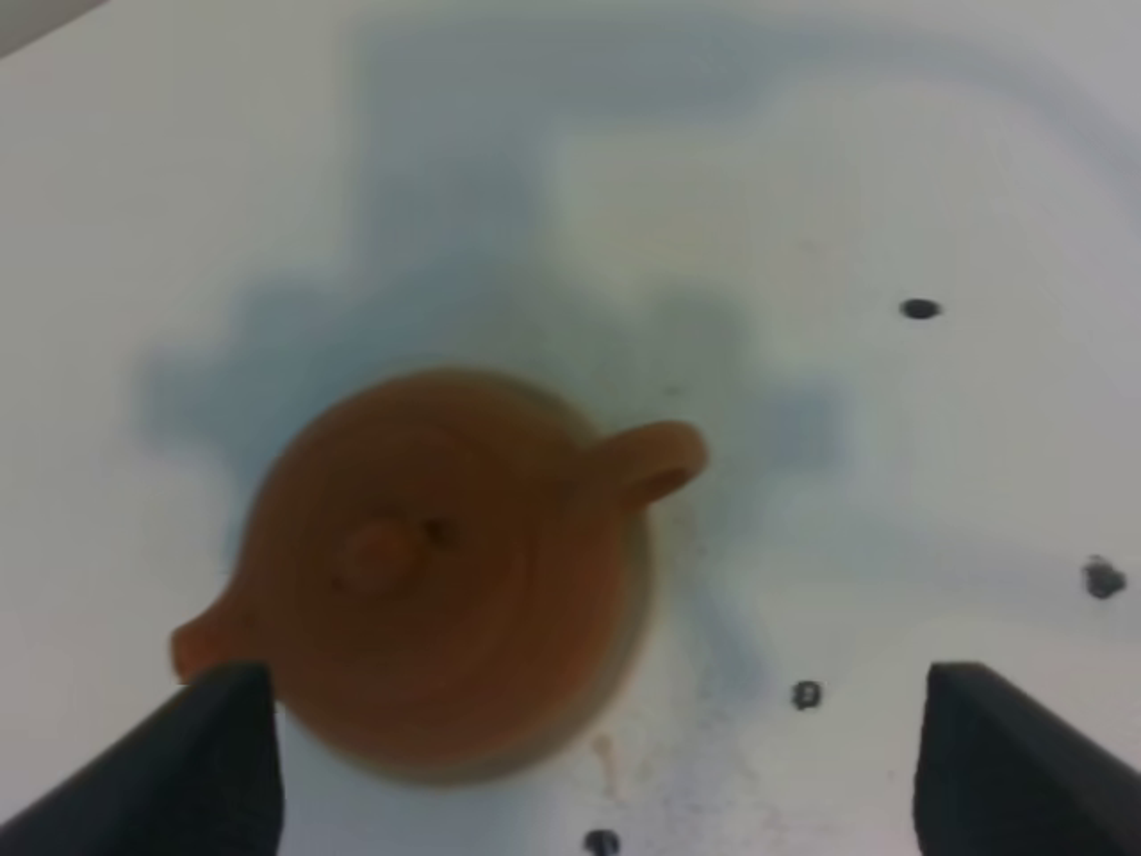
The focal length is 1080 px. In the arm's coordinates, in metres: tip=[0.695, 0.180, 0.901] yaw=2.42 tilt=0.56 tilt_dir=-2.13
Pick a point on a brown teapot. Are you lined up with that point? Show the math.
Brown teapot: at (434, 589)
Going straight down, the gripper lands at: (651, 639)
Error right in the picture ~ -0.045 m
Error up in the picture ~ 0.013 m
Picture right, in the arm's axes = (cos(yaw), sin(yaw)) = (cos(2.42), sin(2.42)) = (-0.751, 0.661)
Picture up, in the arm's axes = (-sin(yaw), cos(yaw)) = (-0.661, -0.751)
Move = error right * picture right + error up * picture up = -0.045 * (-0.751, 0.661) + 0.013 * (-0.661, -0.751) = (0.025, -0.040) m
Goal = tip + move = (0.695, 0.180) + (0.025, -0.040) = (0.720, 0.140) m
Length of the move = sqrt(0.025**2 + (-0.040)**2) = 0.047 m
Lined up (within 0.02 m)? 0.047 >= 0.02, so no
